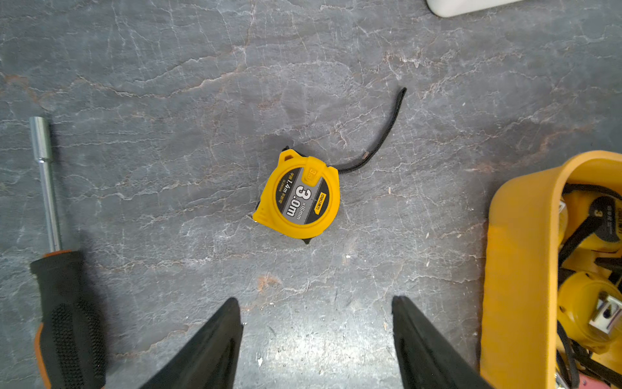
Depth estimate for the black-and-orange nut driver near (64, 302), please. 14.6 cm.
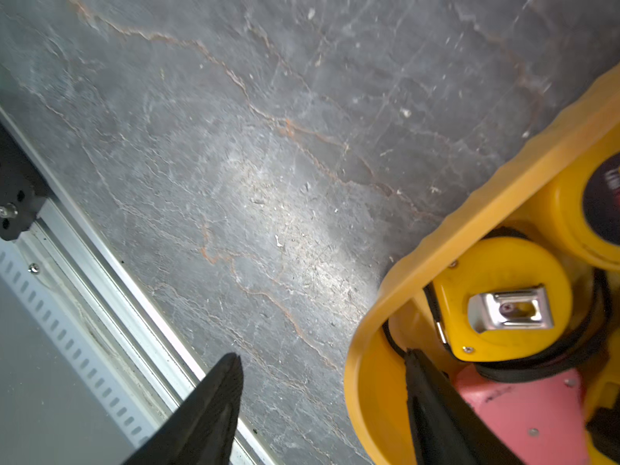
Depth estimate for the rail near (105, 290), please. 22.7 cm.
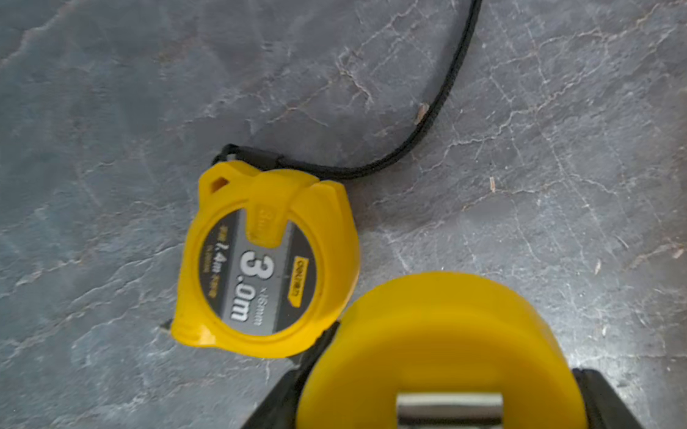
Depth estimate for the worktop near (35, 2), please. 18.6 cm.
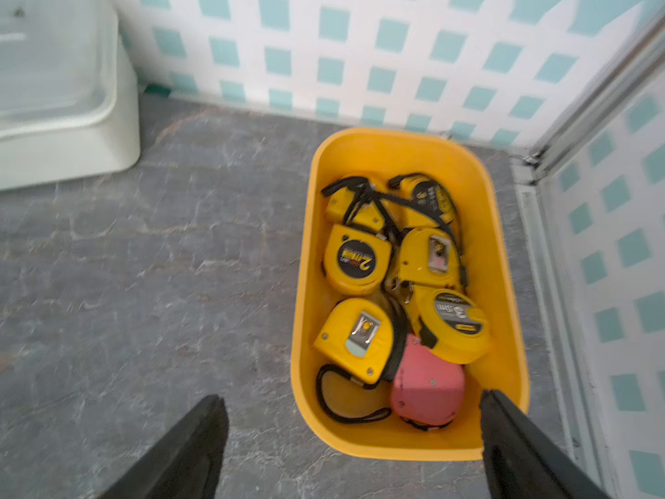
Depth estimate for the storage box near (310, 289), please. 25.1 cm.
